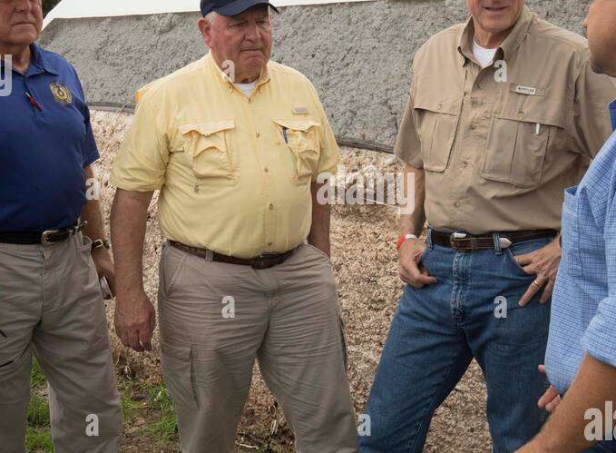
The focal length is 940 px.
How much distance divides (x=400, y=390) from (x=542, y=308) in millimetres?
568

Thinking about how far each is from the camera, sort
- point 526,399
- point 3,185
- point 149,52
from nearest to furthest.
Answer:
point 526,399 → point 3,185 → point 149,52

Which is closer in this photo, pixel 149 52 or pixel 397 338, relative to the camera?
pixel 397 338

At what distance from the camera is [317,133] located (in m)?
3.67

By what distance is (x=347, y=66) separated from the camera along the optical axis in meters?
5.09

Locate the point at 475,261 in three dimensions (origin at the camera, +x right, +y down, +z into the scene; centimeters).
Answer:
(55, 12, 302)

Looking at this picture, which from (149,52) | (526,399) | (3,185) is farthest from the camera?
(149,52)

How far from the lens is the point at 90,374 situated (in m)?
3.86

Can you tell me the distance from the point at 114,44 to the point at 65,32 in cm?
108

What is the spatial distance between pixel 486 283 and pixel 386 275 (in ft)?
4.66

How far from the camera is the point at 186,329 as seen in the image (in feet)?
11.6

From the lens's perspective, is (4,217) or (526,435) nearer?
(526,435)

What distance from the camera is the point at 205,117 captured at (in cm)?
349

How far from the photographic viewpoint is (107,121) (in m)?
6.91

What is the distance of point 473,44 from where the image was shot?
127 inches

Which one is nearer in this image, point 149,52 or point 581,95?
point 581,95

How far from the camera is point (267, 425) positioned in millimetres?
5142

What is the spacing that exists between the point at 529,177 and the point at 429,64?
0.60m

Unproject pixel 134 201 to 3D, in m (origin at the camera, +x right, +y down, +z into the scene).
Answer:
(-0.64, -0.09, 3.54)

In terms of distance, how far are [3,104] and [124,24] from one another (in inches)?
171

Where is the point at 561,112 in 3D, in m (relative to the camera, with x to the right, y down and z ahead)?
(0.82, -0.37, 3.01)

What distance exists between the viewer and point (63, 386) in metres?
3.85

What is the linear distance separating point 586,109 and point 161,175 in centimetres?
156
